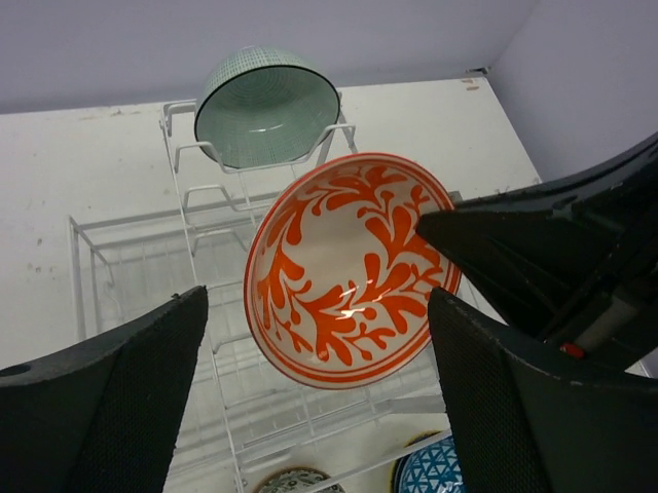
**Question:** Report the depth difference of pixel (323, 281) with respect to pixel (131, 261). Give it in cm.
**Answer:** -29.6 cm.

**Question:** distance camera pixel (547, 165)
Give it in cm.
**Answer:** 76.4 cm.

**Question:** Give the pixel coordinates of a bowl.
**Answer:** (344, 272)

